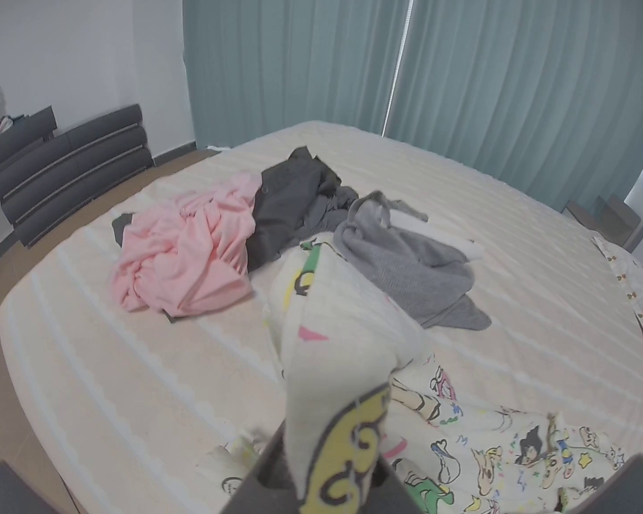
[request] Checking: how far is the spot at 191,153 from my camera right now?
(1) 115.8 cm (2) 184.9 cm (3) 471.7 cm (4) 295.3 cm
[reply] (2)
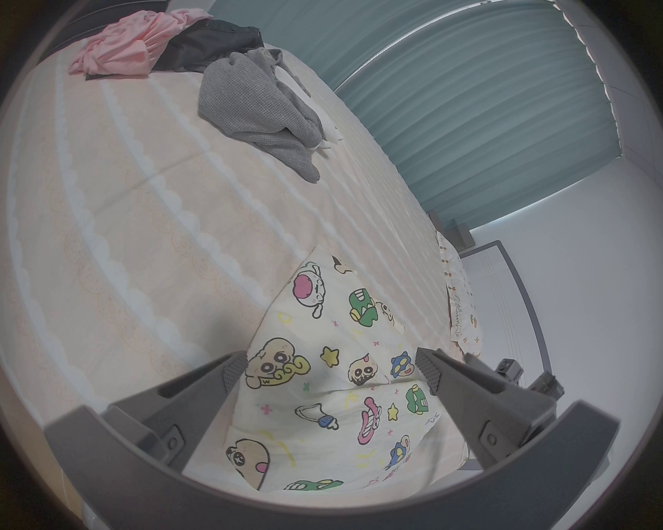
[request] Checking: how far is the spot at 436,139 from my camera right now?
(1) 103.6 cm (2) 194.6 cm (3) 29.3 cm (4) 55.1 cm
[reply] (1)
